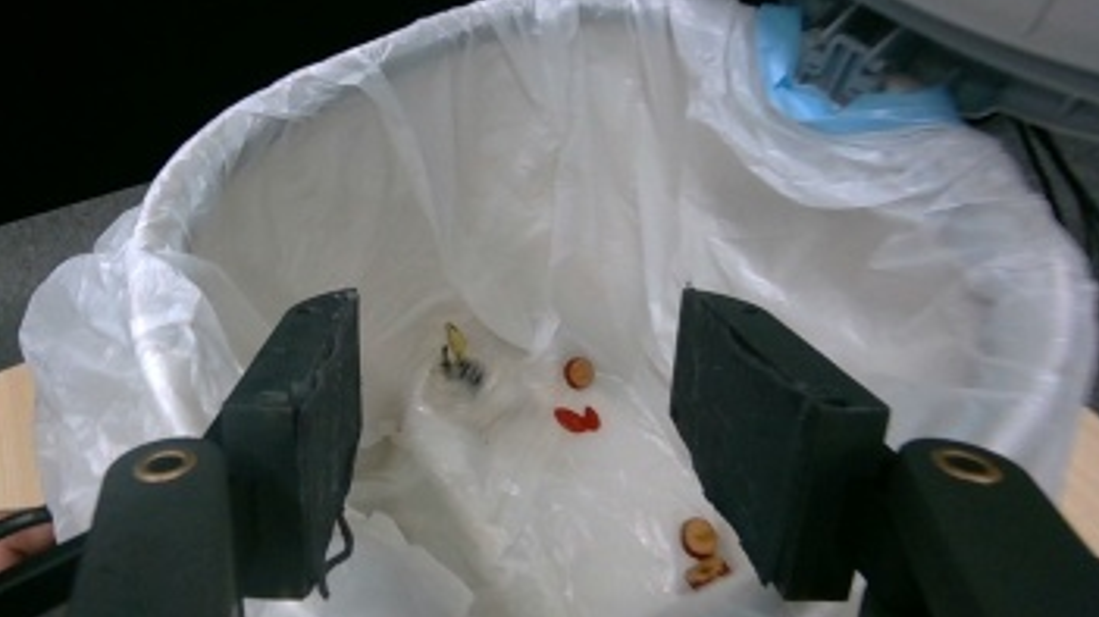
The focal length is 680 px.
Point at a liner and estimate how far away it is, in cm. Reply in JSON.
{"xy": [549, 155], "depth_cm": 26.7}
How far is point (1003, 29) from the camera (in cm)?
15.9
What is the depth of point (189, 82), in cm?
111.5
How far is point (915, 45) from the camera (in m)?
0.183
